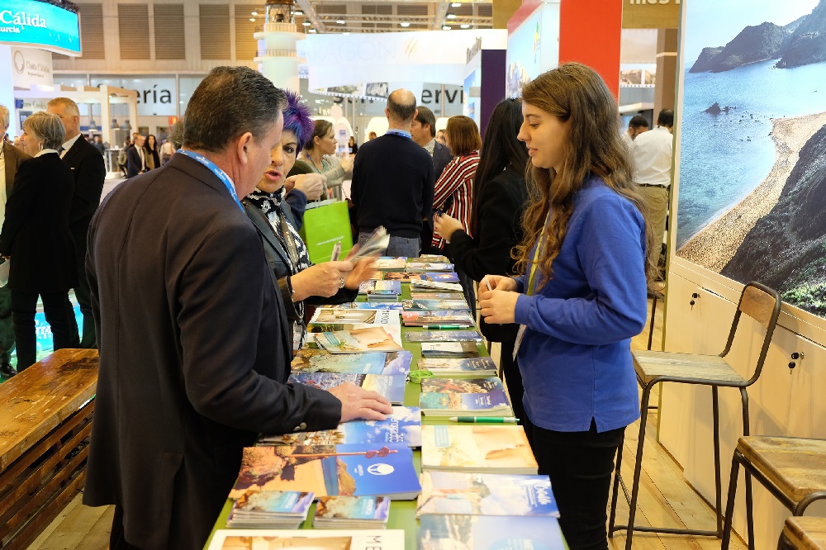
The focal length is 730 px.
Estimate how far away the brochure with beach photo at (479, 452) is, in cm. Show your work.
Endpoints: (421, 449), (531, 449)
Physical span ≈ 21.7 cm
Span in pixels = 531 - 421 = 110 px
Distance from the camera = focal length · physical span / span in pixels = 730 · 21.7 / 110 = 144.0 cm
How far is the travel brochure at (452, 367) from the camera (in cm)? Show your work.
Endpoints: (418, 368), (496, 366)
Physical span ≈ 20.7 cm
Span in pixels = √((496 - 418)² + (368 - 366)²) = 78 px
Distance from the camera = focal length · physical span / span in pixels = 730 · 20.7 / 78 = 193.7 cm
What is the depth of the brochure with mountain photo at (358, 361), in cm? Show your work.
Endpoints: (291, 361), (410, 362)
Physical span ≈ 32.1 cm
Span in pixels = √((410 - 291)² + (362 - 361)²) = 119 px
Distance from the camera = focal length · physical span / span in pixels = 730 · 32.1 / 119 = 196.9 cm
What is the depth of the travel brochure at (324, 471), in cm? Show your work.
Endpoints: (238, 472), (416, 472)
Physical span ≈ 32.1 cm
Span in pixels = 416 - 238 = 178 px
Distance from the camera = focal length · physical span / span in pixels = 730 · 32.1 / 178 = 131.6 cm
